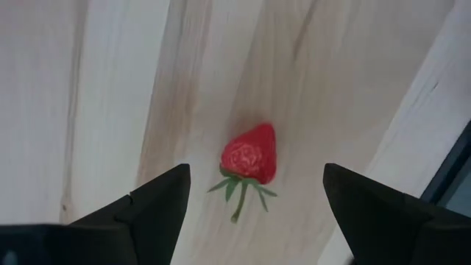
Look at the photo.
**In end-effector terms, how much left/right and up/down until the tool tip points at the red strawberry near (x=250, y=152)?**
3 millimetres left; 5 millimetres up

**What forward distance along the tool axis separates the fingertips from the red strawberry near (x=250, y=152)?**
15 millimetres

